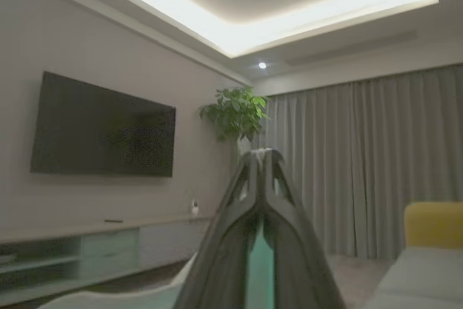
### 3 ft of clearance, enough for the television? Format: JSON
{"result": true}

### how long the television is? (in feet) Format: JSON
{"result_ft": 3.8}

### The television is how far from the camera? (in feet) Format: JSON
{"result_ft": 7.9}

